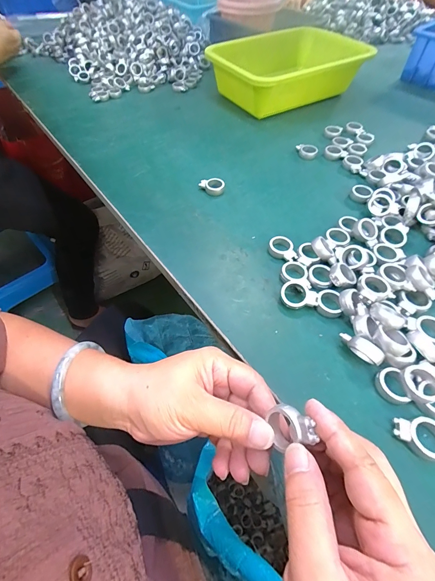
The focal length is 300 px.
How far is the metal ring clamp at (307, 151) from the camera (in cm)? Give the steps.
Edges: (296, 151), (318, 151)
True size ~ 3.3 cm
Size in the image = 318 - 296 = 22 px
Depth = focal length * true size / size in the image = 300 * 3.3 / 22 = 45.0 cm
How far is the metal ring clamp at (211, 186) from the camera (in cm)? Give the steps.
Edges: (198, 185), (225, 185)
True size ~ 3.6 cm
Size in the image = 225 - 198 = 27 px
Depth = focal length * true size / size in the image = 300 * 3.6 / 27 = 40.0 cm
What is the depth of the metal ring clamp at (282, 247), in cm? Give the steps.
Edges: (268, 251), (295, 251)
True size ~ 2.9 cm
Size in the image = 295 - 268 = 27 px
Depth = focal length * true size / size in the image = 300 * 2.9 / 27 = 32.2 cm
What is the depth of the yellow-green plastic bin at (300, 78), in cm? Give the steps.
Edges: (216, 85), (377, 50)
True size ~ 31.2 cm
Size in the image = sqrt((377 - 216)**2 + (85 - 50)**2) = 165 px
Depth = focal length * true size / size in the image = 300 * 31.2 / 165 = 56.7 cm
